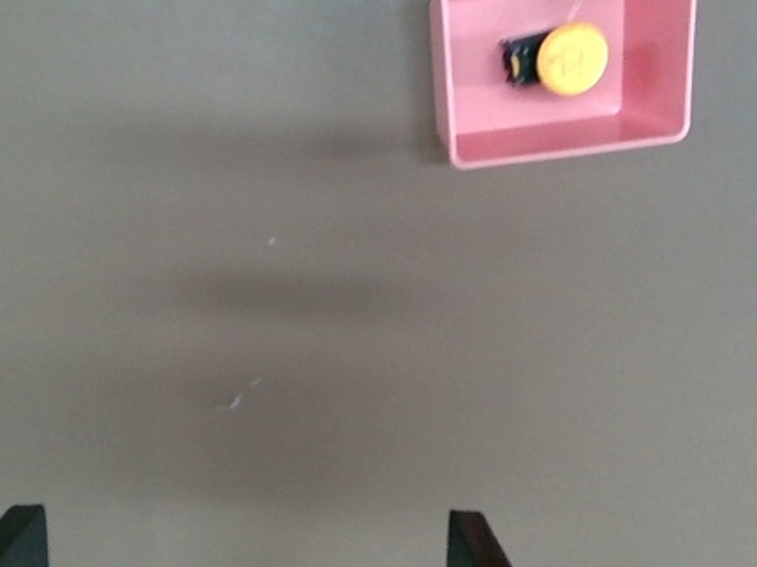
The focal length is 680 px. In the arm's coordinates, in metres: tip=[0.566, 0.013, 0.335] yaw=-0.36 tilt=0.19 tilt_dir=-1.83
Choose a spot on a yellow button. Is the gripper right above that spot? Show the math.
Yellow button: pixel (573, 51)
Spot straight below the gripper: (268, 218)
Error right in the image ≈ 0.173 m
Error up in the image ≈ 0.112 m
Image right, in the arm's axes = (cos(yaw), sin(yaw)) = (cos(-0.36), sin(-0.36)) = (0.936, -0.352)
Image up, in the arm's axes = (-sin(yaw), cos(yaw)) = (0.352, 0.936)
Move = error right * image right + error up * image up = 0.173 * (0.936, -0.352) + 0.112 * (0.352, 0.936) = (0.201, 0.044) m
New position = tip + move = (0.566, 0.013) + (0.201, 0.044) = (0.767, 0.057) m
Distance to move = sqrt(0.201^2 + 0.044^2) = 0.206 m
Lined up (within 0.02 m)? 0.206 >= 0.02, so no
